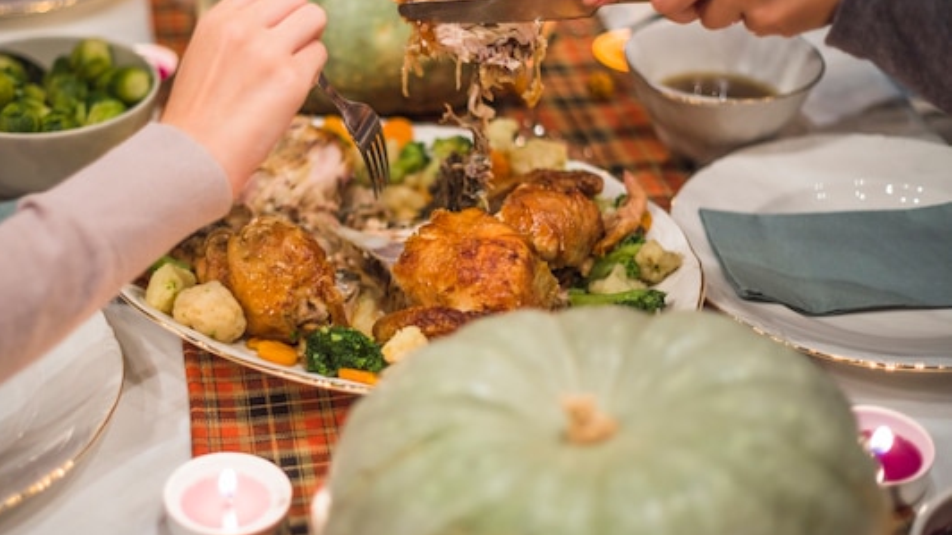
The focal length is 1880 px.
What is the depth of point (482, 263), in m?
1.139
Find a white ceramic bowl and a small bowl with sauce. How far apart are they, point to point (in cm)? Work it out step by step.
White ceramic bowl: at (38, 147), depth ≈ 129.9 cm
Small bowl with sauce: at (720, 84), depth ≈ 143.6 cm
Gap in the image plane ≈ 49.8 cm
Depth gap = 143.6 − 129.9 = 13.7 cm
Total distance = √(gap in the image plane² + depth gap²) = √(49.8² + 13.7²) = 51.7 cm
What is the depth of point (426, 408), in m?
0.903
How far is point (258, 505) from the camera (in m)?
1.045
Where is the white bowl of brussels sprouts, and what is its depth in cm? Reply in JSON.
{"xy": [40, 110], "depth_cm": 133.7}
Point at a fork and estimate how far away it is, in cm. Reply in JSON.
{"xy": [346, 108], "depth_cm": 121.7}
